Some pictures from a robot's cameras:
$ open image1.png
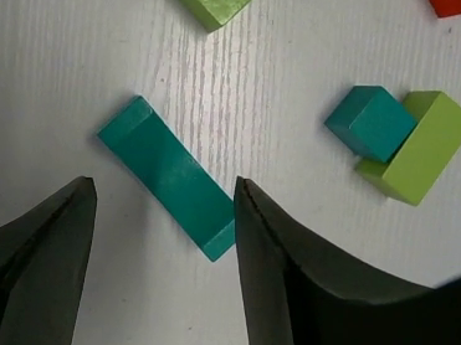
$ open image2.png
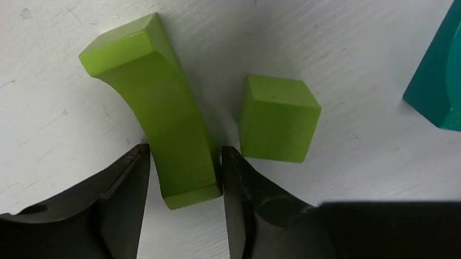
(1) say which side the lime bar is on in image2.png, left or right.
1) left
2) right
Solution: 1)
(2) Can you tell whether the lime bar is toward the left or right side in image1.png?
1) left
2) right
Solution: 2)
